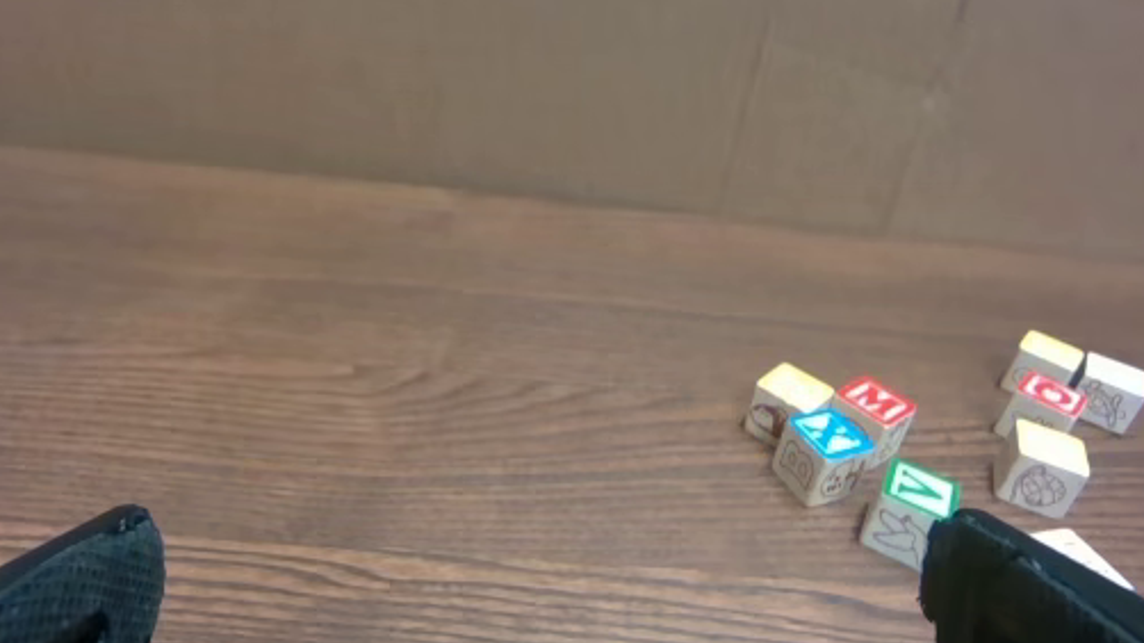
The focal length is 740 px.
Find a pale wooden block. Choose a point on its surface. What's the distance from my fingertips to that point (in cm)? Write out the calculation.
Where the fingertips would meet: pixel (531, 549), depth ≈ 9.5 cm
Pale wooden block: pixel (1040, 470), depth ≈ 34.7 cm
Forward = object depth - fingertip depth = 34.7 - 9.5 = 25.2 cm
Right of the fingertips ≈ 23.8 cm
Down from the fingertips ≈ 5.3 cm
Total distance = √(forward² + right² + down²) = √(25.2² + 23.8² + 5.3²) = 35.1 cm
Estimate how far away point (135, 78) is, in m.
0.59
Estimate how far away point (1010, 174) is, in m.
0.61
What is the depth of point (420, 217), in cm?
56.0
